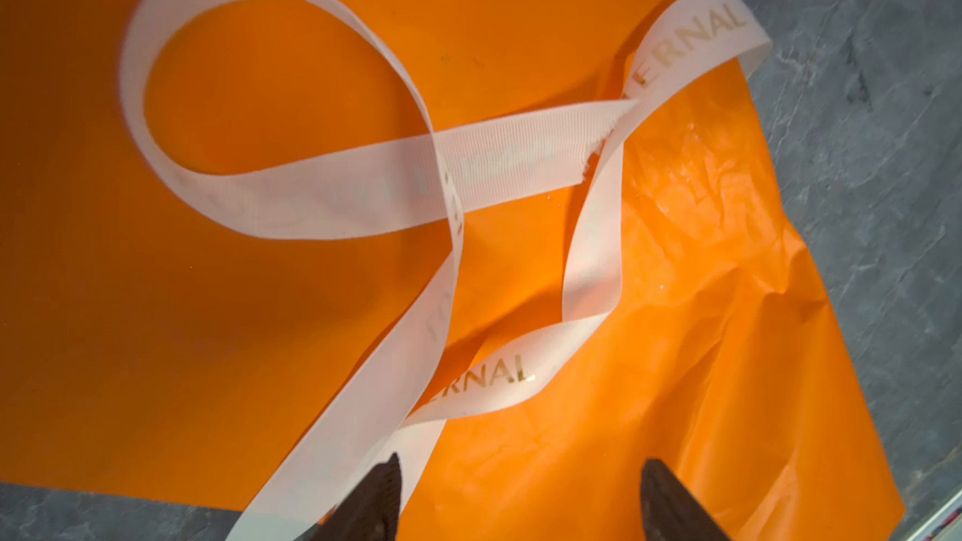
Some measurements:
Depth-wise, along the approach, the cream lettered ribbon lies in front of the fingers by 5 centimetres.
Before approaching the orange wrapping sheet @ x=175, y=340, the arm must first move 11 centimetres left and 2 centimetres up.
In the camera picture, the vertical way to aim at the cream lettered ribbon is up.
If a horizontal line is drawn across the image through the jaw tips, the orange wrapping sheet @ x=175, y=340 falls above it.
